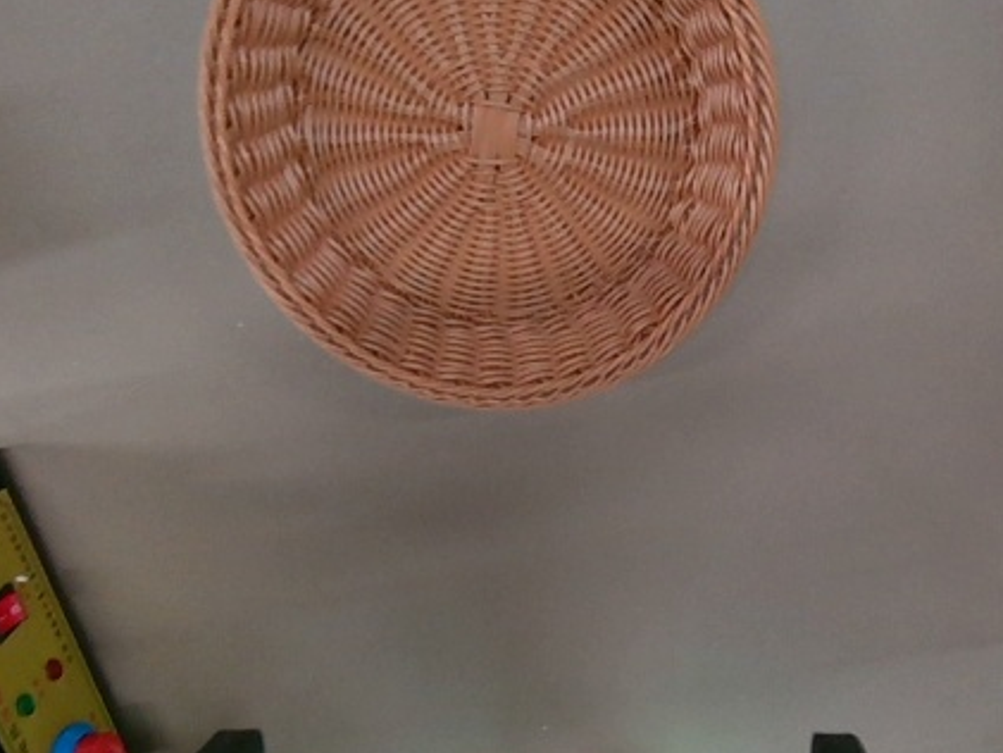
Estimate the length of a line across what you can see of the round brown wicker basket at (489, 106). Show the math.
Actual size: about 28.6 cm
Edges: (206, 137), (773, 137)
Apparent size = 773 - 206 = 567 px
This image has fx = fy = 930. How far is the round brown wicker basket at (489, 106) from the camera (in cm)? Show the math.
Distance = focal length * actual size / apparent size = 930 * 28.6 / 567 = 46.9 cm
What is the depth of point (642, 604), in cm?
65.1
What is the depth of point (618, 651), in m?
0.665
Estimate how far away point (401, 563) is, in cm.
62.6
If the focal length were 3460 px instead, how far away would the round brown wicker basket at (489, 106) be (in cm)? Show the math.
Distance = focal length * actual size / apparent size = 3460 * 28.6 / 567 = 174.5 cm
